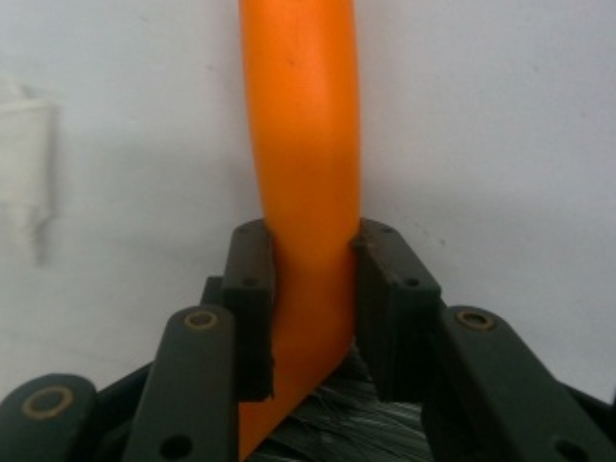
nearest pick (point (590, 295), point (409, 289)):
Point (409, 289).
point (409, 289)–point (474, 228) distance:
4.8 centimeters.
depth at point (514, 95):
10.6 centimeters.
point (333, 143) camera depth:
8.1 centimeters.
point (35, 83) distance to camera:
10.7 centimeters.
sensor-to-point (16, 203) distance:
11.0 centimeters.
